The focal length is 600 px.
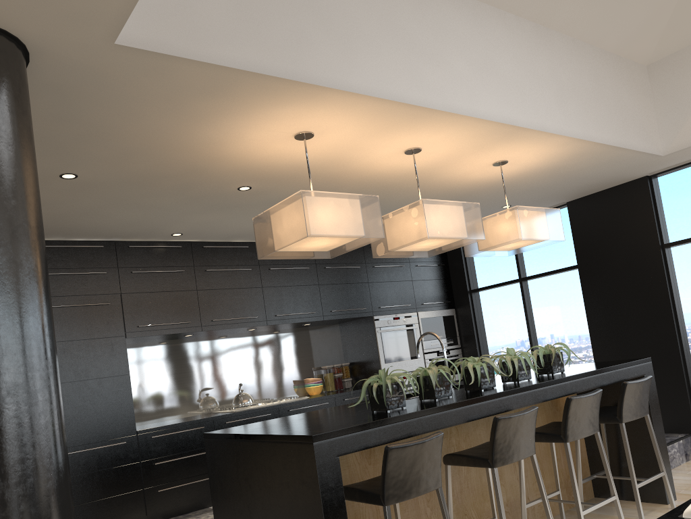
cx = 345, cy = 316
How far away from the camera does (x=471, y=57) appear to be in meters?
3.74

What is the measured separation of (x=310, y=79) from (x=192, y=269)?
317cm

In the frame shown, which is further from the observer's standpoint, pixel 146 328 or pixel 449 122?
pixel 146 328

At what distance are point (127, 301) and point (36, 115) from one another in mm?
2640

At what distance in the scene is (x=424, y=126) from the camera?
370 cm

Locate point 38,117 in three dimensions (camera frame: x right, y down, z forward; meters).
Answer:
(-1.48, -0.96, 2.86)

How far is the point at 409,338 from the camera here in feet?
24.0

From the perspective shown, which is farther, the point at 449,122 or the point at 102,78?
the point at 449,122

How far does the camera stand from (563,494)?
4.57 metres

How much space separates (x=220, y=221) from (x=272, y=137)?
1834 millimetres

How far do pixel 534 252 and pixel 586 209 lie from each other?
837mm

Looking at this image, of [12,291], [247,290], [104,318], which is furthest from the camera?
[247,290]

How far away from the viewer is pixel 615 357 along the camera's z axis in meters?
6.19

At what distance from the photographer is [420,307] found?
7502 millimetres

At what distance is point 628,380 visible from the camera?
178 inches

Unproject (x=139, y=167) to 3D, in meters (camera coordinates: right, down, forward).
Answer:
(-1.28, -0.92, 3.70)

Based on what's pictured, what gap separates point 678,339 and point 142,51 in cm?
534

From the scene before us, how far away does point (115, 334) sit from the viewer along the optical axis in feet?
17.1

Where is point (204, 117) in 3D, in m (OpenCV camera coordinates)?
(-0.74, -1.04, 3.12)

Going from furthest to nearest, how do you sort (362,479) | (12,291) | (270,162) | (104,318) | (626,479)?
(104,318), (626,479), (270,162), (362,479), (12,291)

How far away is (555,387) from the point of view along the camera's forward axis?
3.74 metres

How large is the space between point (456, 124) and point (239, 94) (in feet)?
4.81

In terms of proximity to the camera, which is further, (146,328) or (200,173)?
(146,328)
